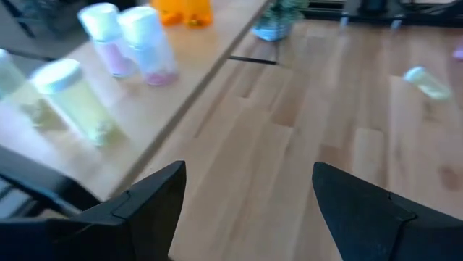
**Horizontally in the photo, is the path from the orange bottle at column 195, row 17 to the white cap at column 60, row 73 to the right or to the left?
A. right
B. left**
B

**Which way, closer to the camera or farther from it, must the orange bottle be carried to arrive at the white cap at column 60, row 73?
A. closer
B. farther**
A

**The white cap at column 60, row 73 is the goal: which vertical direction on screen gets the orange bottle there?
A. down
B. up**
A

